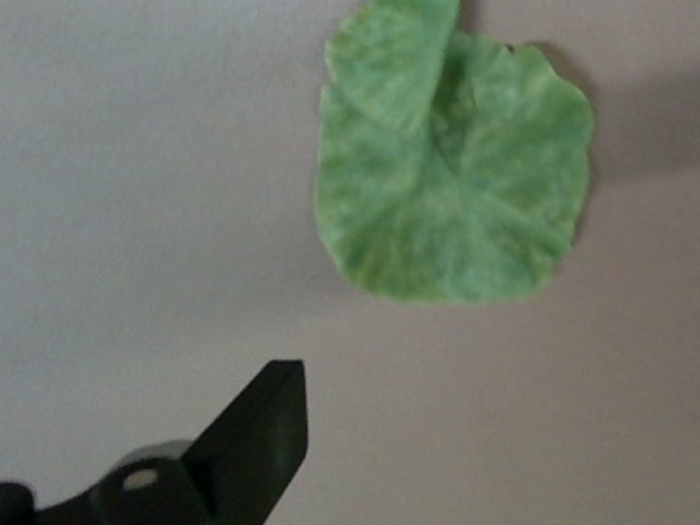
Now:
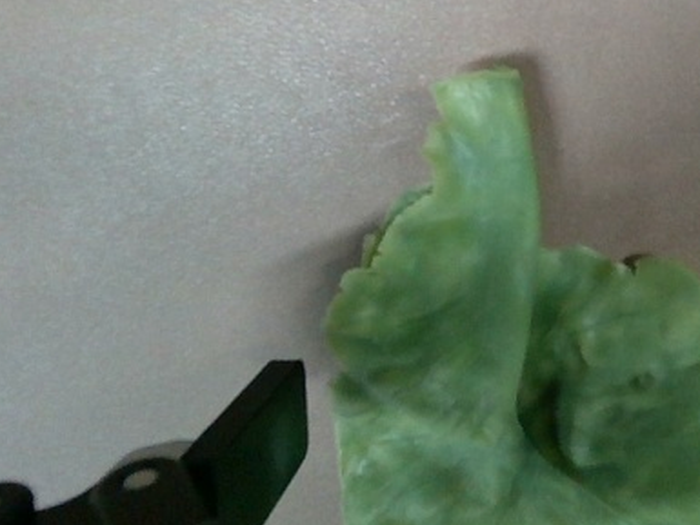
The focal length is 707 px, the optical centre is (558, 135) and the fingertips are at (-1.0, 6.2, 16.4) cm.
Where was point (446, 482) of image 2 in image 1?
[382, 167]
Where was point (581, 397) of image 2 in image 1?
[470, 128]
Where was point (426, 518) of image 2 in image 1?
[366, 187]
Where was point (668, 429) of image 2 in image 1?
[517, 157]
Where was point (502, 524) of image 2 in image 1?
[412, 199]
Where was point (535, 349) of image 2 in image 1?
[449, 94]
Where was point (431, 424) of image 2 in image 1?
[377, 130]
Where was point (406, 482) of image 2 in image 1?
[358, 165]
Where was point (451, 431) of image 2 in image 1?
[390, 133]
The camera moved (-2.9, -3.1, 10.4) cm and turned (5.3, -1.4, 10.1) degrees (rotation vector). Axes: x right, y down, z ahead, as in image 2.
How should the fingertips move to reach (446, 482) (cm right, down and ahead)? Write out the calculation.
In image 1: (382, 167)
Lens distortion: small
Without the rotation = (382, 167) rotated by (-5.3, 1.4, -10.1) degrees = (413, 261)
Shift in y = 261 − 482 = -221 px
Pixels from centre = 261 − 135 = 126 px
Depth = (focal length × move down − pixels from centre × move ahead) ÷ shift = (707 × (-3.1) − 126 × 10.4) ÷ (-221) = (-2191.7 − 1310.4) ÷ (-221) = -3502.1 ÷ (-221) = 15.8 cm
Right of the camera = (x − centre x) × depth ÷ focal length = (446 − 558) × 15.8 ÷ 707 = -2.5 cm
Down from the camera = (y − centre y) × depth ÷ focal length = (482 − 135) × 15.8 ÷ 707 = 7.8 cm
From the fingertips = (right, down, depth) − fingertips = (-2.5, 7.8, 15.8) − (-1.0, 6.2, 16.4) = (-1.5, 1.6, -0.6) cm
Between the fingers? maybe
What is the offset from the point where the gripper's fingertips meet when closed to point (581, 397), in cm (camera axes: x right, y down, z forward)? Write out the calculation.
In image 1: (470, 128)
Lens distortion: small
Without the rotation = (470, 128) rotated by (-5.3, 1.4, -10.1) degrees = (493, 207)
Shift in y = 207 − 397 = -190 px
Pixels from centre = 207 − 135 = 72 px
Depth = (focal length × move down − pixels from centre × move ahead) ÷ shift = (707 × (-3.1) − 72 × 10.4) ÷ (-190) = (-2191.7 − 748.8) ÷ (-190) = -2940.5 ÷ (-190) = 15.5 cm
Right of the camera = (x − centre x) × depth ÷ focal length = (581 − 558) × 15.5 ÷ 707 = 0.5 cm
Down from the camera = (y − centre y) × depth ÷ focal length = (397 − 135) × 15.5 ÷ 707 = 5.7 cm
From the fingertips = (right, down, depth) − fingertips = (0.5, 5.7, 15.5) − (-1.0, 6.2, 16.4) = (1.5, -0.5, -0.9) cm
Between the fingers? yes
